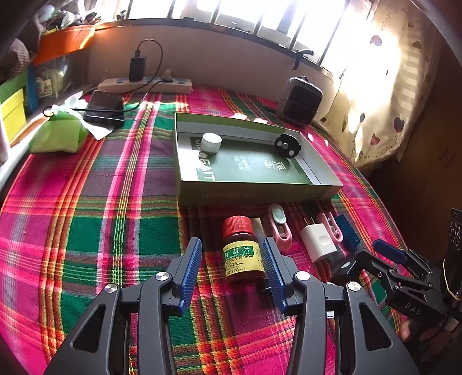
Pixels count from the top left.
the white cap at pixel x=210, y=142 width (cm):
2.7
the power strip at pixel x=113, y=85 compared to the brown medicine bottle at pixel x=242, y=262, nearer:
brown medicine bottle
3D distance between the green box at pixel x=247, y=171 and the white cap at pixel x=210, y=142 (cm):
6.4
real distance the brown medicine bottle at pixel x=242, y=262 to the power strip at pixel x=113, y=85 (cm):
47.6
